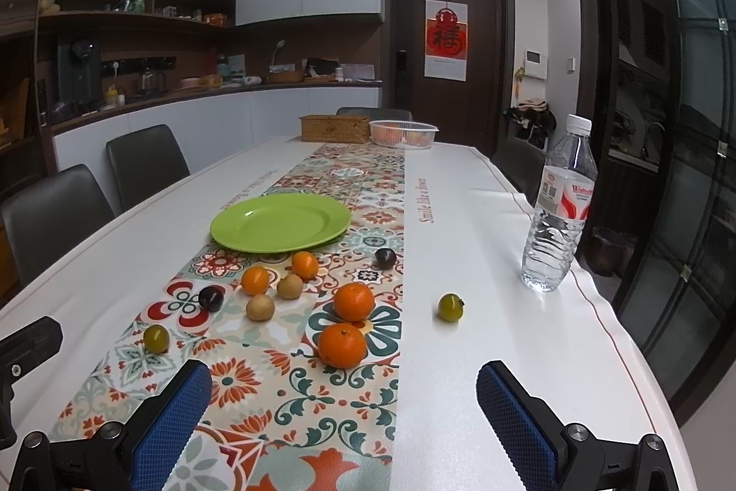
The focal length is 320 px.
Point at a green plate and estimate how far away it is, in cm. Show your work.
Pixel: (277, 223)
Endpoints: (210, 228), (350, 217)
Apparent size = √((350 − 210)² + (228 − 217)²) = 140 px
True size ≈ 21.9 cm
Depth = focal length × true size ÷ apparent size = 320 × 21.9 ÷ 140 = 50.1 cm
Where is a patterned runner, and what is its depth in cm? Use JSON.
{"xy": [277, 486], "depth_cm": 17.6}
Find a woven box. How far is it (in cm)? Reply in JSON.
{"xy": [317, 128], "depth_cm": 115.7}
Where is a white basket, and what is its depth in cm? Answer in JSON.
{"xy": [387, 132], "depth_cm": 109.2}
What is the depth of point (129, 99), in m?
1.295
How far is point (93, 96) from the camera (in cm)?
104.8
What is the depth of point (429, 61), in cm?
208.5
